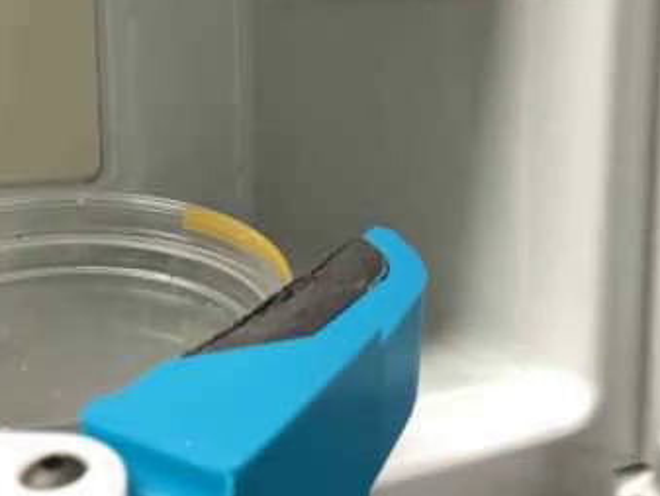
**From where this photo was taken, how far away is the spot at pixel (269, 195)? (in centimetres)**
47.2

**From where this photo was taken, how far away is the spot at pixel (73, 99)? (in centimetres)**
43.8

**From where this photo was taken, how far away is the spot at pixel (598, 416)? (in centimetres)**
26.3

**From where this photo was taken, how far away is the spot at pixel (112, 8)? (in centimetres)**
43.9

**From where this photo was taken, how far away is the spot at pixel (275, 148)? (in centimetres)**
46.1

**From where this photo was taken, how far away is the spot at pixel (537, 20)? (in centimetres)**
26.5

